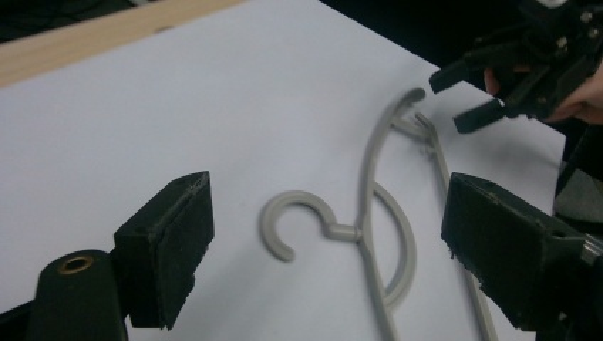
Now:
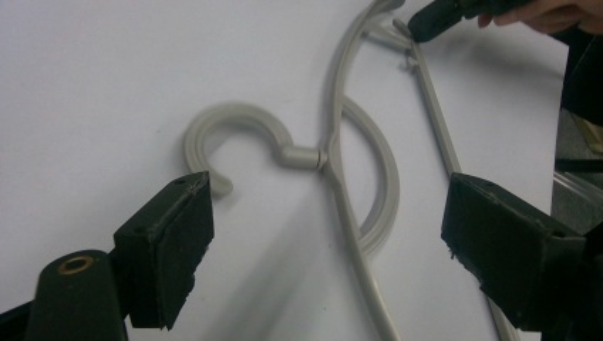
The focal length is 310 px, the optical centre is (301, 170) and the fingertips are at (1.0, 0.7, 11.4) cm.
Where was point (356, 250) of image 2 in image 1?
[381, 306]
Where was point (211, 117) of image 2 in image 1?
[278, 203]
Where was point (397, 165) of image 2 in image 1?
[415, 239]
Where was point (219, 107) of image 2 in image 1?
[283, 195]
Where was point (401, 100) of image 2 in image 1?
[421, 183]
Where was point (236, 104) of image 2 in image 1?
[295, 192]
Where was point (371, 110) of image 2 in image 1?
[396, 192]
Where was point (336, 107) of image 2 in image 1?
[368, 191]
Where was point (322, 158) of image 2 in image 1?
[357, 233]
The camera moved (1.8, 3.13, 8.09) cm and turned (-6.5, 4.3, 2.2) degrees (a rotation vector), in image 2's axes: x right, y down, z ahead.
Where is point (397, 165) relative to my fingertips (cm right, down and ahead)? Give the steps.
In image 1: (415, 239)
Lens distortion: small
Corrected for the turn = (415, 239) rotated by (6.5, -4.3, -2.2) degrees = (389, 198)
Shift in y = 198 - 165 = 33 px
Pixels from centre = 198 - 170 = 28 px
Depth = (focal length * move down - pixels from centre * move ahead) / shift = (310 * 3.13 - 28 * 8.09) / 33 = (970.3 - 226.52) / 33 = 743.78 / 33 = 22.5 cm
Right of the camera = (x - centre x) * depth / focal length = (397 - 301) * 22.5 / 310 = 7.0 cm
Down from the camera = (y - centre y) * depth / focal length = (165 - 170) * 22.5 / 310 = -0.4 cm
From the fingertips = (right, down, depth) - fingertips = (7.0, -0.4, 22.5) - (1.0, 0.7, 11.4) = (6.0, -1.1, 11.1) cm
Between the fingers? no
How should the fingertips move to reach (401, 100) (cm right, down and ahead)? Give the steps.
In image 1: (421, 183)
Lens distortion: small
Corrected for the turn = (421, 183) rotated by (6.5, -4.3, -2.2) degrees = (395, 144)
Shift in y = 144 - 100 = 44 px
Pixels from centre = 144 - 170 = -26 px
Depth = (focal length * move down - pixels from centre * move ahead) / shift = (310 * 3.13 - (-26) * 8.09) / 44 = (970.3 - (-210.34)) / 44 = 1180.64 / 44 = 26.8 cm
Right of the camera = (x - centre x) * depth / focal length = (401 - 301) * 26.8 / 310 = 8.6 cm
Down from the camera = (y - centre y) * depth / focal length = (100 - 170) * 26.8 / 310 = -6.1 cm
From the fingertips = (right, down, depth) - fingertips = (8.6, -6.1, 26.8) - (1.0, 0.7, 11.4) = (7.6, -6.8, 15.4) cm
Between the fingers? no
